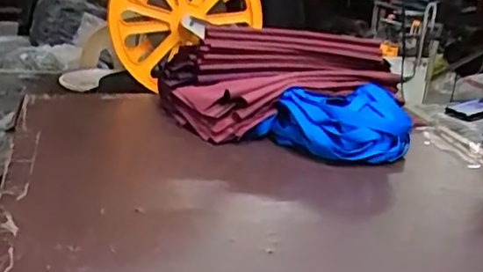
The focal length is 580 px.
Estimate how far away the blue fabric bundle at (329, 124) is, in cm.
114.5
